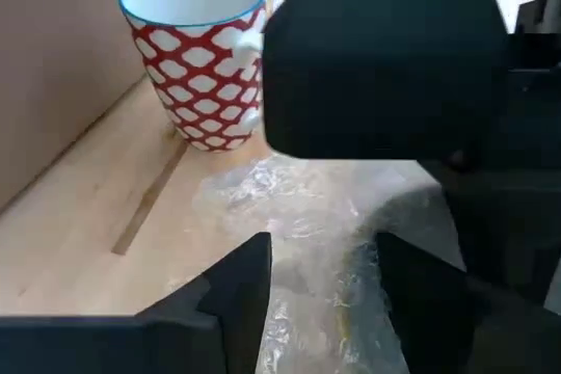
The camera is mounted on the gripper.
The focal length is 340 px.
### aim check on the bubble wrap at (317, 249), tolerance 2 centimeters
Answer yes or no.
no

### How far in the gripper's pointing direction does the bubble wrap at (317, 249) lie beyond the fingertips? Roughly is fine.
8 centimeters

